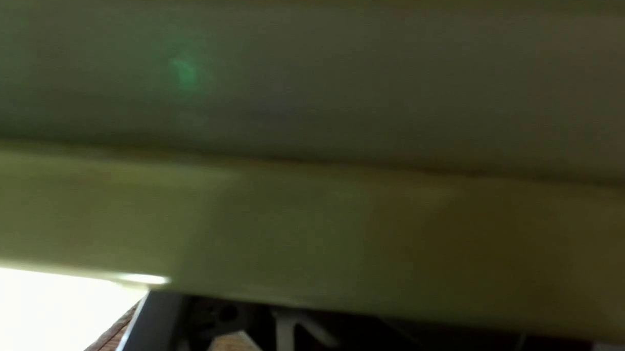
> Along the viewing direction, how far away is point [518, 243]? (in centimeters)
6.5cm
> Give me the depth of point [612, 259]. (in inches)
2.5in
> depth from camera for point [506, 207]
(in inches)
2.6in
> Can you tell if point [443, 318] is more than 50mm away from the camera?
Yes
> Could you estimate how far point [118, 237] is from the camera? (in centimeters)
7.2cm
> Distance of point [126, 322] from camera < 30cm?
No
